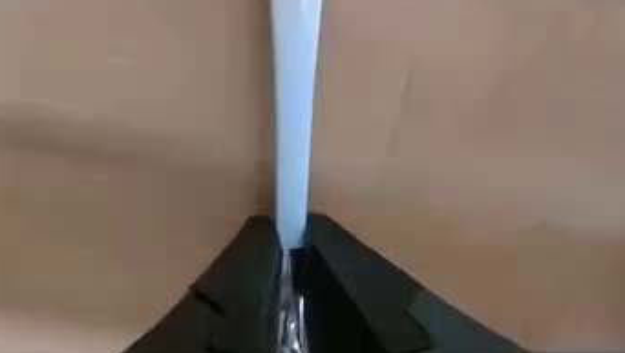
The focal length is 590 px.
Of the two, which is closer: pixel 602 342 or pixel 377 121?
pixel 377 121

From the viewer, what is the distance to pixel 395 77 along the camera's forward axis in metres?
0.118

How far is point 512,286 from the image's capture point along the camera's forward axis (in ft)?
0.466

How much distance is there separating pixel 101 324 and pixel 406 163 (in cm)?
7.7

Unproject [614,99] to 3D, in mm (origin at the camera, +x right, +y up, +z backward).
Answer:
(59, 15, -125)

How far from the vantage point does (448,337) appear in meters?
0.067

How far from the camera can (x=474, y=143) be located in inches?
4.97

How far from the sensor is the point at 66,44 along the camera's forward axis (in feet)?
0.347

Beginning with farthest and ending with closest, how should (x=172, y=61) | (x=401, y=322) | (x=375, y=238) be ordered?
(x=375, y=238) > (x=172, y=61) > (x=401, y=322)

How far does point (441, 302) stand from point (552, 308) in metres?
0.082

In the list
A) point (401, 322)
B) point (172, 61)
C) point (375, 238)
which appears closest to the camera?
point (401, 322)

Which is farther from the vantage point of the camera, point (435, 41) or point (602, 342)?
point (602, 342)

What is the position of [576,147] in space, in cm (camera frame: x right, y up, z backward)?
(5.3, 0.6, -12.9)

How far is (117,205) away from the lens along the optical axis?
0.400ft

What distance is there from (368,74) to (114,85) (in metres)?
0.049

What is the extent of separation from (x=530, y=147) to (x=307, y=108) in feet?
0.158

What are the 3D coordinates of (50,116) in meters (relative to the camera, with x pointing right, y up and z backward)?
(-0.052, 0.012, -0.111)

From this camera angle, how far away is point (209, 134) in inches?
4.64

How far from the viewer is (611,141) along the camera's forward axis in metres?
0.129

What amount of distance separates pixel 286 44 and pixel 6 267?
79 millimetres

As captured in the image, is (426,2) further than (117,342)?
No

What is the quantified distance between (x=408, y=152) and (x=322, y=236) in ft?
0.125

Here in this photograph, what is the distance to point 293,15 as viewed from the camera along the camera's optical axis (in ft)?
0.341
